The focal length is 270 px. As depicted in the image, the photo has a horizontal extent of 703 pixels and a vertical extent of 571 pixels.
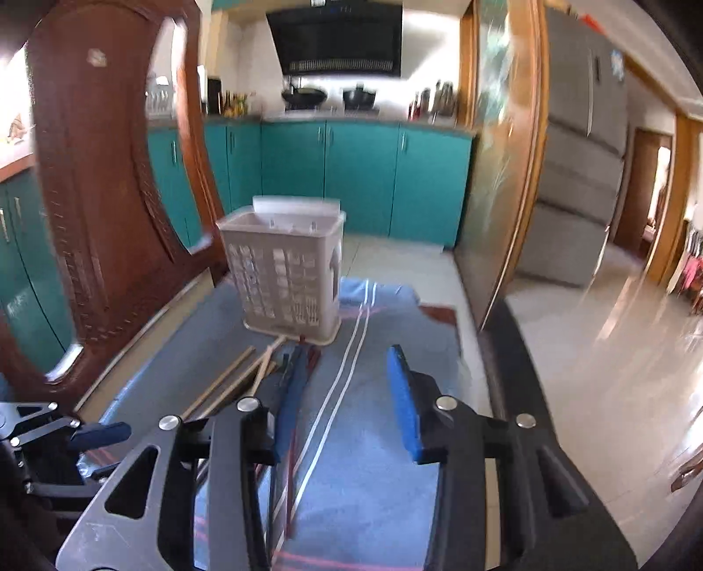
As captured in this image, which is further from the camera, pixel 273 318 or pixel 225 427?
pixel 273 318

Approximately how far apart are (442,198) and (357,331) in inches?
53.52

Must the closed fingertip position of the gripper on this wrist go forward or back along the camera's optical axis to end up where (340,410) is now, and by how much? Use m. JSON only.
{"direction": "forward", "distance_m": 0.127}

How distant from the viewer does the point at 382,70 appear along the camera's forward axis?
1431 millimetres

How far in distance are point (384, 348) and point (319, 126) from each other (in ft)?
4.747

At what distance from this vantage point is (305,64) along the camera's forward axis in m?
1.446

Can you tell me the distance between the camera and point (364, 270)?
1409 mm

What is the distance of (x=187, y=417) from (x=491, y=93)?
5.215 feet

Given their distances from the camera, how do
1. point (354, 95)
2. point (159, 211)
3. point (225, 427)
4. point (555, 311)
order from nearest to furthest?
point (225, 427) → point (159, 211) → point (555, 311) → point (354, 95)

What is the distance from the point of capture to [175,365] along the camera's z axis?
28.3cm

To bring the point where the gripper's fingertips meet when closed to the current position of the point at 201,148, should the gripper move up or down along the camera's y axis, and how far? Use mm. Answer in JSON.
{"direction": "up", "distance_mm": 250}

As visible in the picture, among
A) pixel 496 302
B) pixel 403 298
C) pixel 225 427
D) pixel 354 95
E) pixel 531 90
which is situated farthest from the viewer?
pixel 354 95

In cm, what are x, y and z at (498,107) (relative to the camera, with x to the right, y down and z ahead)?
(69.8, -81.8, 89.8)

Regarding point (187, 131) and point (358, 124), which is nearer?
point (187, 131)

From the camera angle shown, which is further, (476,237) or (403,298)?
(476,237)

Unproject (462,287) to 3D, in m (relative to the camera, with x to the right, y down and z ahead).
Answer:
(0.604, 0.012, 1.318)

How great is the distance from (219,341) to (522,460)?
1.177 ft

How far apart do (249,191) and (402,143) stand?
3.048 ft

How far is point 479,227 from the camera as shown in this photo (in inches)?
47.00

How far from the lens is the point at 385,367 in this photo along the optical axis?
295mm

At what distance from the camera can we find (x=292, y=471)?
0.201 m

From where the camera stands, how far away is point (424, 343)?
31.1cm

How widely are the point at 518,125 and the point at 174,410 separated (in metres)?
1.186

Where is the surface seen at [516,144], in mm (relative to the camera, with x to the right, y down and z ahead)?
(618, -512, 740)

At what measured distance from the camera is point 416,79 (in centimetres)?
147.9

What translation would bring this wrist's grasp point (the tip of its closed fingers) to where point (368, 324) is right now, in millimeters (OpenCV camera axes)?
(29, 17, 232)

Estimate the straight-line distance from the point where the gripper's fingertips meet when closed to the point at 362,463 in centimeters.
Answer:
15.1
